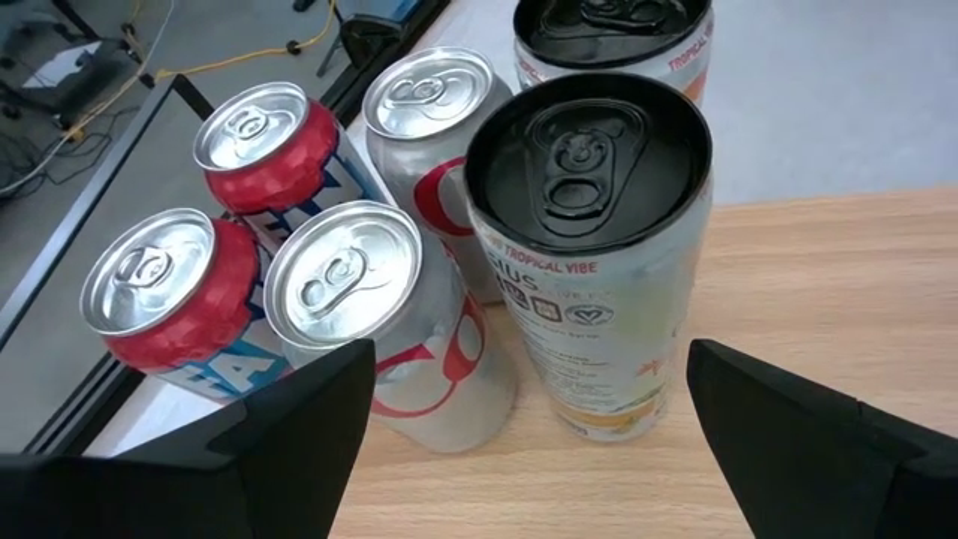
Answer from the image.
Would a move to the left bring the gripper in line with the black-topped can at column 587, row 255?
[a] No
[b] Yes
a
